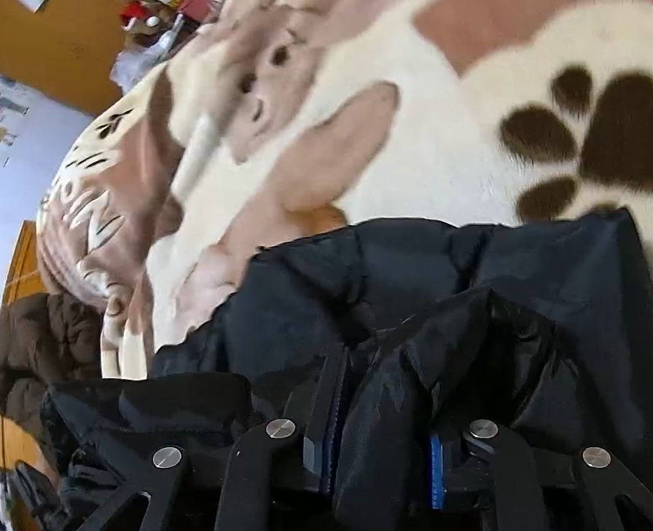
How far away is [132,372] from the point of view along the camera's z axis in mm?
589

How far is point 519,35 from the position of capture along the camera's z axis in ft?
0.608

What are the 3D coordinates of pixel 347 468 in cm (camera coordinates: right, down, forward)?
(0.3, 4.5, 7.4)

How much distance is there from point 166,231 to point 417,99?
44.3cm

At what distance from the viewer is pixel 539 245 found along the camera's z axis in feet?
0.472

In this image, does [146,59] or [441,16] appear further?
[146,59]

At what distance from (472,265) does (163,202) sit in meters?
0.561

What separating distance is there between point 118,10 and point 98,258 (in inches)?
70.91

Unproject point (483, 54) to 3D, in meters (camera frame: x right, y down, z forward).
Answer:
(0.101, -0.143, 0.206)

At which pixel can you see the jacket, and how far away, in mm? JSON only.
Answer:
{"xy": [533, 269], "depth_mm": 142}

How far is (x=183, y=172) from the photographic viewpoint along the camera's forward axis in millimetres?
528

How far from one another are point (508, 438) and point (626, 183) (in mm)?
140

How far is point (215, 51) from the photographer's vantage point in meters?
0.503

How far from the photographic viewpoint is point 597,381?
0.346 ft

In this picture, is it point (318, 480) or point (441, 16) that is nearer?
point (318, 480)

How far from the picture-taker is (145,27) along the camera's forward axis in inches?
58.68

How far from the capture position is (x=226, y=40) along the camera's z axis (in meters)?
0.486
